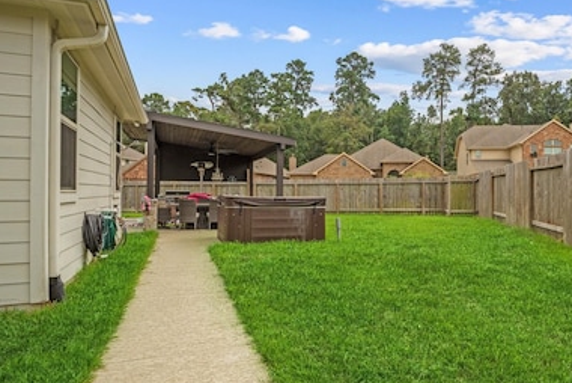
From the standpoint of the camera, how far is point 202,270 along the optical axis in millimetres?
6487

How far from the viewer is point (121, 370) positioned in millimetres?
3204

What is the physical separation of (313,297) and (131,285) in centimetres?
208

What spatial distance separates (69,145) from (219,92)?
5241cm

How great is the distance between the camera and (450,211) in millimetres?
17972

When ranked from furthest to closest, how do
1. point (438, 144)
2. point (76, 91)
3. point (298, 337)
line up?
point (438, 144)
point (76, 91)
point (298, 337)

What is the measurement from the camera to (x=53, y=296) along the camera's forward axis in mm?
4523

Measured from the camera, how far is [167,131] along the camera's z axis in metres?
13.0

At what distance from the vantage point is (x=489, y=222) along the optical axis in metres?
13.0

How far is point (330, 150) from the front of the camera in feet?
158

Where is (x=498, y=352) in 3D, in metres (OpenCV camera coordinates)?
(1.35, 1.02, 2.97)

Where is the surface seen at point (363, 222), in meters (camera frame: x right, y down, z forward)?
(2.25, 0.88, 14.00)

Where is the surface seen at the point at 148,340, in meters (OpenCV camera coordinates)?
(-0.98, 1.09, 3.81)

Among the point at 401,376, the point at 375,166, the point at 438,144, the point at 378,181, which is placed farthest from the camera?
the point at 438,144

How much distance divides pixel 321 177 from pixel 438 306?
3047cm

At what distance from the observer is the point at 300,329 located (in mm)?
3718

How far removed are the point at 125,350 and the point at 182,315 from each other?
0.90 meters

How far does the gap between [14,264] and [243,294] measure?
1.90m

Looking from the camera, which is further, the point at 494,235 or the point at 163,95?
the point at 163,95

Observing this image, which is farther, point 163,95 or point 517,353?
point 163,95

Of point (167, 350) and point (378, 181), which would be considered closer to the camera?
point (167, 350)

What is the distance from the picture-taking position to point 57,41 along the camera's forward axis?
4.56 m

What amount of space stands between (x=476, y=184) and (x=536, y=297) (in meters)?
13.8
